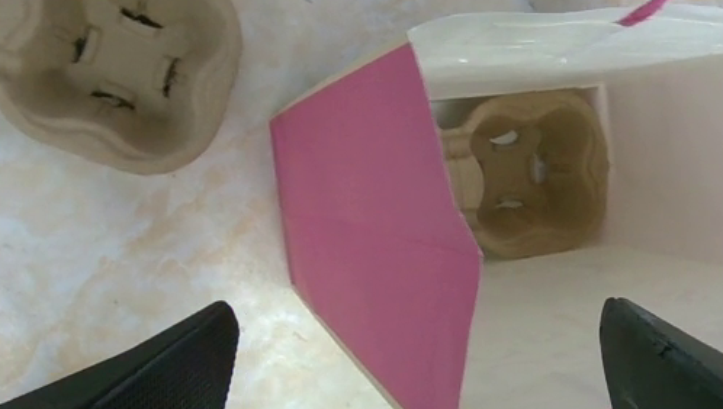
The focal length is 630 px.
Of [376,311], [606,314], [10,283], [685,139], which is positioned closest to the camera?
[606,314]

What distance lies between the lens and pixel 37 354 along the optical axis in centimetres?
38.1

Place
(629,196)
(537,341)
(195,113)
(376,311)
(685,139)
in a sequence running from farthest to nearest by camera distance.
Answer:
(629,196), (685,139), (195,113), (537,341), (376,311)

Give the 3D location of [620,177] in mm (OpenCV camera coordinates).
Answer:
(176, -18, 413)

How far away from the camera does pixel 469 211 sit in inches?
16.58

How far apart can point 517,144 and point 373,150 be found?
26.5 cm

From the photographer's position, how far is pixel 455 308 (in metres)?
0.154

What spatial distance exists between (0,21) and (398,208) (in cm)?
21.9

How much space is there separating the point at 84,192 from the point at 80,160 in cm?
1.9

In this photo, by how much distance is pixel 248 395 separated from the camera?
41.5 cm

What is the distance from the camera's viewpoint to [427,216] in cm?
16.3

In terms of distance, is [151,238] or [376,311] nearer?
[376,311]

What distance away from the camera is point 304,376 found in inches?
16.65

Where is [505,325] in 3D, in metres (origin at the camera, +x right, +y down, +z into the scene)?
(0.067, 0.056, 0.283)

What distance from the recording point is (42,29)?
307mm

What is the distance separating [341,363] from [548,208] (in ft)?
0.594

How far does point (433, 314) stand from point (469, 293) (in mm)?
23

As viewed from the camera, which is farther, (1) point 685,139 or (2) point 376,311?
(1) point 685,139

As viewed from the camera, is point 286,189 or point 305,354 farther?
point 305,354

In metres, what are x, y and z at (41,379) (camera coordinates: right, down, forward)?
(-0.189, 0.104, 0.383)

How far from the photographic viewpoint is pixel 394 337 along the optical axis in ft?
0.647

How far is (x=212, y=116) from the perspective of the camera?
323 mm

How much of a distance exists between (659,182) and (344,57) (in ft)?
0.698
